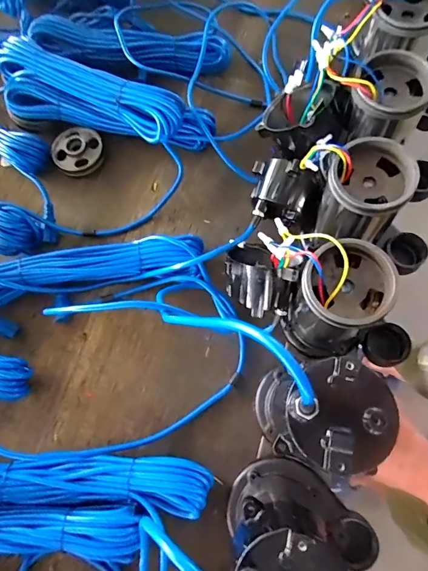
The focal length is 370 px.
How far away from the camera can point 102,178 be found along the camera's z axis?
0.653 meters

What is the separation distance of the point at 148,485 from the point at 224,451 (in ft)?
0.366

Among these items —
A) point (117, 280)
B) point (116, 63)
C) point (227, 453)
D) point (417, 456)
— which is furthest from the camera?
point (116, 63)

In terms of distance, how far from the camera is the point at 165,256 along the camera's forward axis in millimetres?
540

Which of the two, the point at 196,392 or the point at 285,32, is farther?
the point at 285,32

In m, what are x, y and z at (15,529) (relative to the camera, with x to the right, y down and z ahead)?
(-0.242, 0.297, 0.456)

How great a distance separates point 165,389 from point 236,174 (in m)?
0.361

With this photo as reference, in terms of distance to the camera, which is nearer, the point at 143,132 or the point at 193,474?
the point at 193,474

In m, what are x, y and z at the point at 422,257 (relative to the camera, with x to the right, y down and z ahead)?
(0.289, -0.038, 0.517)

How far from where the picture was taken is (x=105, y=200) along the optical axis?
645 millimetres

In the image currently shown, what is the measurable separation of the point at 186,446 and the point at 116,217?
1.252 ft

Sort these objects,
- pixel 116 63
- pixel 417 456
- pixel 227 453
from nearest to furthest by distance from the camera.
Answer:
pixel 417 456 < pixel 227 453 < pixel 116 63

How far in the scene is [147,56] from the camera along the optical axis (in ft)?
2.203

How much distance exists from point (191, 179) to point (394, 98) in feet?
1.051

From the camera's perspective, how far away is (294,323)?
51.4cm

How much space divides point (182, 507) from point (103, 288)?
1.055ft

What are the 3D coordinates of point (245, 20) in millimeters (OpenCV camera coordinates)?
(61, -520, 733)

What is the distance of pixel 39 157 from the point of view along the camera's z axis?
632 millimetres

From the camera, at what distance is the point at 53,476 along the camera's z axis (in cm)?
47.6

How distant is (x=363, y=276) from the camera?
1.293 feet

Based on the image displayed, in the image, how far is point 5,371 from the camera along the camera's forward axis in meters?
0.509

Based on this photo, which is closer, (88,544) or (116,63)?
(88,544)

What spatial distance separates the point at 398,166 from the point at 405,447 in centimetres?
31.9
